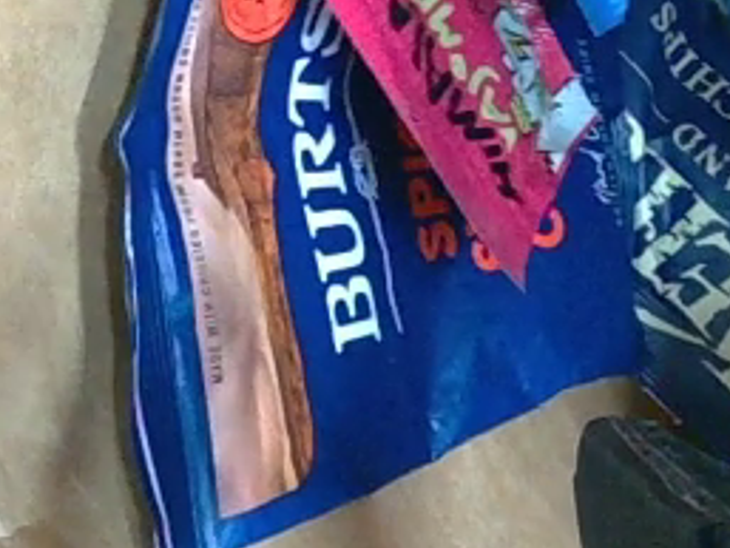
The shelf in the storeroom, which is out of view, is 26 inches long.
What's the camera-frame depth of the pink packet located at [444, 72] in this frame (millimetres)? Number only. 252
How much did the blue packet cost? I can't tell from the photo.
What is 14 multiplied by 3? 42.
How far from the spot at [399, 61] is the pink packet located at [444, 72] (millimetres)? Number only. 17
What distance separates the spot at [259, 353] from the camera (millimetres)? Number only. 219
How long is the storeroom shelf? 26 inches.
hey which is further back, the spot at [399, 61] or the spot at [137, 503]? spot at [399, 61]
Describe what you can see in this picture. A blue Burts crisp packet lies on a brown surface, partly covered by a pink packet, with another dark chips packet to the right and a dark object in the lower right corner.
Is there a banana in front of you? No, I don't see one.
